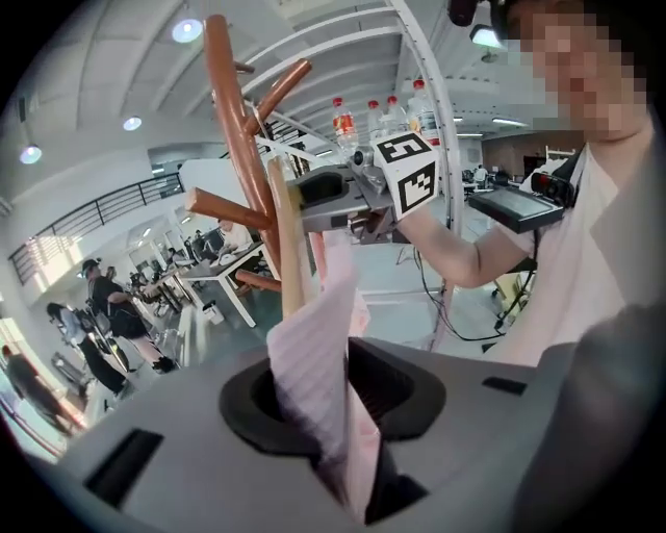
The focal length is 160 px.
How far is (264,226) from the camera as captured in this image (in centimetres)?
13.3

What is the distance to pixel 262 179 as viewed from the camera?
4.88 inches

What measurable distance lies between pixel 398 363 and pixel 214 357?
220.8cm

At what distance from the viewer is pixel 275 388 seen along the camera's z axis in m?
0.07

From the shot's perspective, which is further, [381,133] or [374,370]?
[381,133]

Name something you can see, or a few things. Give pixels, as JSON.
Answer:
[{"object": "garment", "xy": [318, 365]}]

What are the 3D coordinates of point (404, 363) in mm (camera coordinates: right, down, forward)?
(36, 49, 66)

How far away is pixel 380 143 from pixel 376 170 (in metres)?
0.03

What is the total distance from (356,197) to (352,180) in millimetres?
26

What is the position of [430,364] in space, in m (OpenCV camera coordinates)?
(0.048, 0.049, 0.061)

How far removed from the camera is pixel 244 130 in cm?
10.5

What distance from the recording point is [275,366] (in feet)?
0.24

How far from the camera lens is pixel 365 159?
0.14m

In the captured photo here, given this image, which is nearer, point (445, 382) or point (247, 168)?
point (445, 382)

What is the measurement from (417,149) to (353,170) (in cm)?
7.4

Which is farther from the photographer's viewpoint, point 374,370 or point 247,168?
point 247,168

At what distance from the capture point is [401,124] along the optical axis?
34.7cm

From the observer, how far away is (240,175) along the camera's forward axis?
0.386 feet
